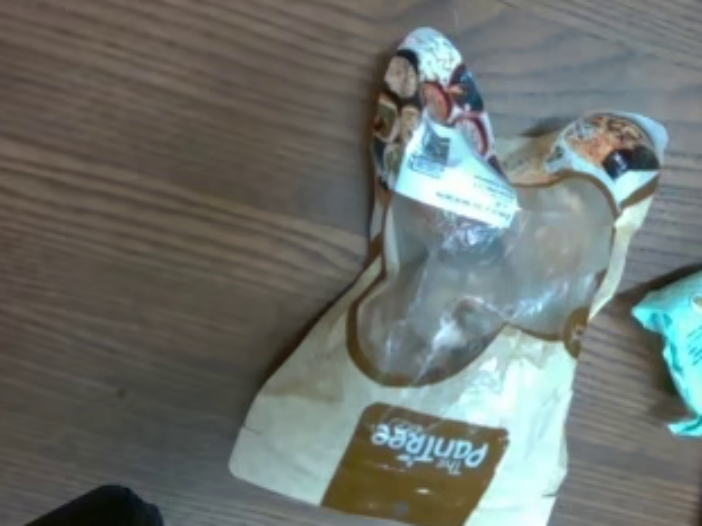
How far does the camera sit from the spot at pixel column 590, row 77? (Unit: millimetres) 340mm
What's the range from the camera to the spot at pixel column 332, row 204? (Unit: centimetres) 34.8cm
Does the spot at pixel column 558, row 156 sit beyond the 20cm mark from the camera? yes
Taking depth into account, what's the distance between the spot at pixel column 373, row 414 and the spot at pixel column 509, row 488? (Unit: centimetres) 8.0cm
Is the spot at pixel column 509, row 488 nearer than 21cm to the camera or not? no
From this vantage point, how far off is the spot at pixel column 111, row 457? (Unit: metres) 0.359m
